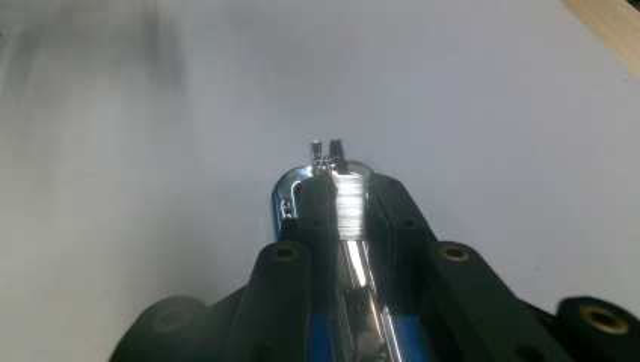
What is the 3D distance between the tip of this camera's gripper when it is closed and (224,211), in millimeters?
86

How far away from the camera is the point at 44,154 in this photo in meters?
0.192

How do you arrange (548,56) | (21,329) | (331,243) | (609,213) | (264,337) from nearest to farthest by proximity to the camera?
(264,337), (331,243), (21,329), (609,213), (548,56)

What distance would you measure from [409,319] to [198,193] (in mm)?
138

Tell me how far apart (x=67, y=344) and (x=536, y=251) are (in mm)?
221

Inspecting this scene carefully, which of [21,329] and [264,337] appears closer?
[264,337]

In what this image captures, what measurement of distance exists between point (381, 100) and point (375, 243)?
0.493 ft

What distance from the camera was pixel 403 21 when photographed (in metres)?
0.263

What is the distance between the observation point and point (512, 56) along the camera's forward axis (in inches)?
9.51

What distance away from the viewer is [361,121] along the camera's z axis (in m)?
0.207

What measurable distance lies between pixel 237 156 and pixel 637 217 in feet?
0.724

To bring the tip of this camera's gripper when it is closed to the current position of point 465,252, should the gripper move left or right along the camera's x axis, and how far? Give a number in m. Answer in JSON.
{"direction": "right", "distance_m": 0.022}

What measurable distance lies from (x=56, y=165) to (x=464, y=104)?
253mm

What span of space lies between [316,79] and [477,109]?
0.109m

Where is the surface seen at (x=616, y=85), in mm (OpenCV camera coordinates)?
(206, -66, 226)

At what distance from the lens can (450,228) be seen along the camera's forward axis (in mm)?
170

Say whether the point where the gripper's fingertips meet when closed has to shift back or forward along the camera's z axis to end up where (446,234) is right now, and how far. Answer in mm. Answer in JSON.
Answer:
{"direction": "forward", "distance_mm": 56}

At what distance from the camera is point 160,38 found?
250 millimetres

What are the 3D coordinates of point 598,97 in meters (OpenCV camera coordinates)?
(0.189, -0.056, 0.220)

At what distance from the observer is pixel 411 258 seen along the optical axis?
7.4 cm

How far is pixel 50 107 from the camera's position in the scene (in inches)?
8.32

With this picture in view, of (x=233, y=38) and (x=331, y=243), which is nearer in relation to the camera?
(x=331, y=243)

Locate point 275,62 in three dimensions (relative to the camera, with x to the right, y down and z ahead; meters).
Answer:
(-0.032, -0.085, 0.236)

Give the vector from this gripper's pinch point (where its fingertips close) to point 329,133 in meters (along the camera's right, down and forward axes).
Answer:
(-0.003, -0.035, 0.090)

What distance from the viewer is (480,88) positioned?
22.4cm

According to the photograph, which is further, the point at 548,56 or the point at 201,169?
the point at 548,56

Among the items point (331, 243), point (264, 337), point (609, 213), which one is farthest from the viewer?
point (609, 213)
